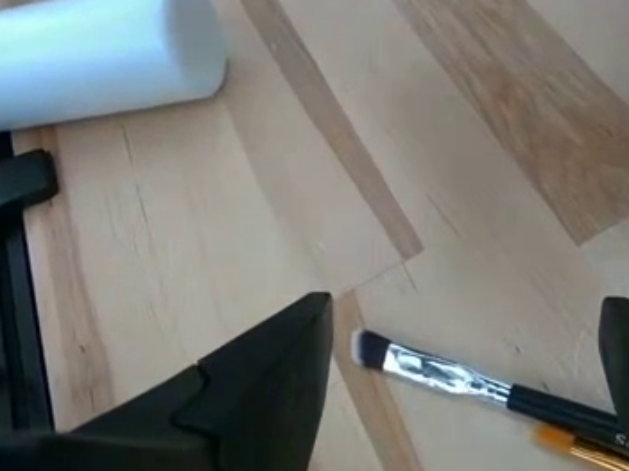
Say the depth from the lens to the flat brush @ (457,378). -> 0.172 metres
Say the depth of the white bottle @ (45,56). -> 0.248 metres
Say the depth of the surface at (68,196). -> 0.266 metres
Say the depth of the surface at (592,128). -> 0.194 metres
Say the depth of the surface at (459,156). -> 0.208 metres
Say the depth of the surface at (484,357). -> 0.175 metres
